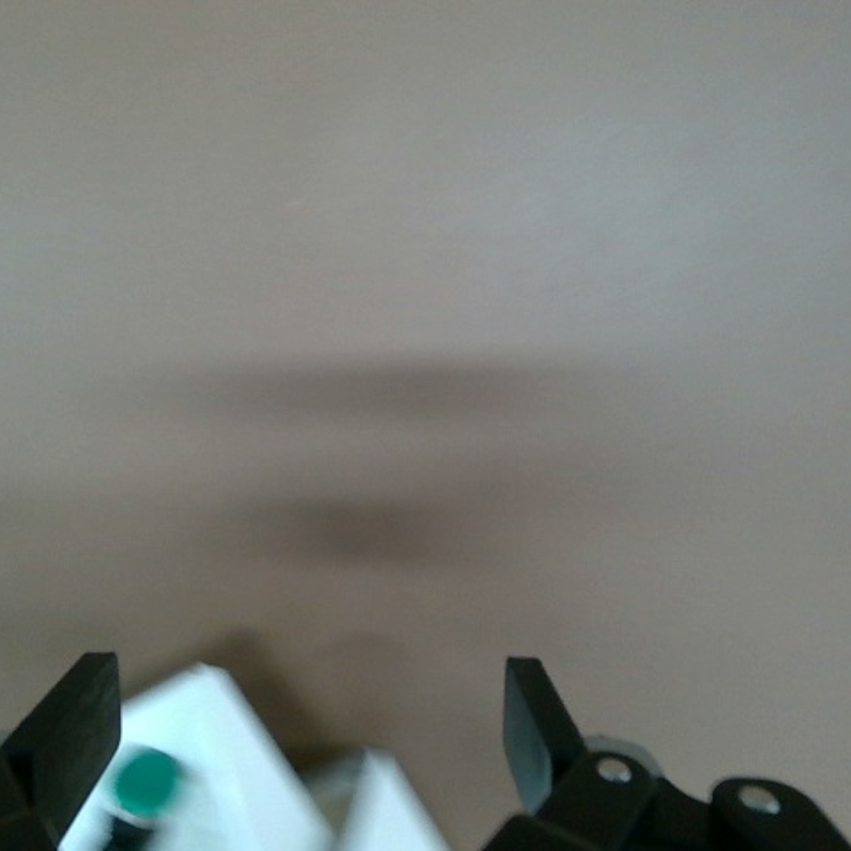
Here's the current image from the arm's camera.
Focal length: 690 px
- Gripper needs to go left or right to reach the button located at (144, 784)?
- Left
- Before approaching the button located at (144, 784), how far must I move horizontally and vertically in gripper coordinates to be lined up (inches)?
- Left: 4.1 in, down: 5.9 in
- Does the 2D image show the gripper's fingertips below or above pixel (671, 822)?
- Above
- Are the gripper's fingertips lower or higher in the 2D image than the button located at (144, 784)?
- Higher
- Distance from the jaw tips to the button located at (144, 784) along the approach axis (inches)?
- 7.1 in
